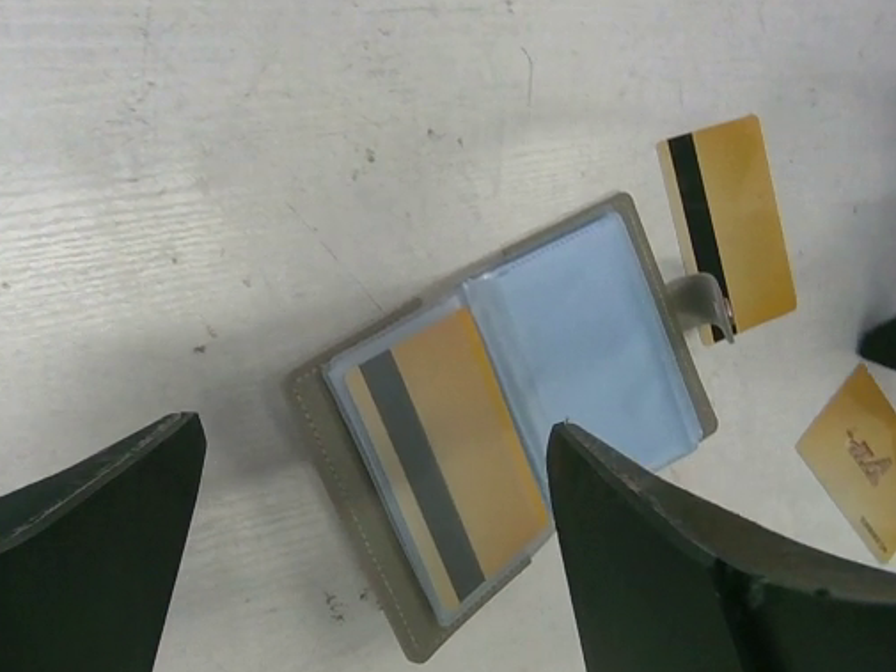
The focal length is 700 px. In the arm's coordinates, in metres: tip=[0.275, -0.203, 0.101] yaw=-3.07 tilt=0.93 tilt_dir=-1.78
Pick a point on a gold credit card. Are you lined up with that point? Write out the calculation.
Gold credit card: at (857, 449)
Going straight down, the gripper lands at: (293, 404)
Error right in the picture ≈ 0.261 m
Error up in the picture ≈ -0.027 m
Picture right, in the arm's axes = (cos(yaw), sin(yaw)) = (cos(-3.07), sin(-3.07)) = (-0.997, -0.072)
Picture up, in the arm's axes = (-sin(yaw), cos(yaw)) = (0.072, -0.997)
Move = error right × picture right + error up × picture up = 0.261 × (-0.997, -0.072) + (-0.027) × (0.072, -0.997) = (-0.262, 0.008) m
New position = tip + move = (0.275, -0.203) + (-0.262, 0.008) = (0.013, -0.195) m
Distance to move = √((-0.262)² + 0.008²) = 0.262 m
Lined up (within 0.02 m)? 0.262 ≥ 0.02, so no
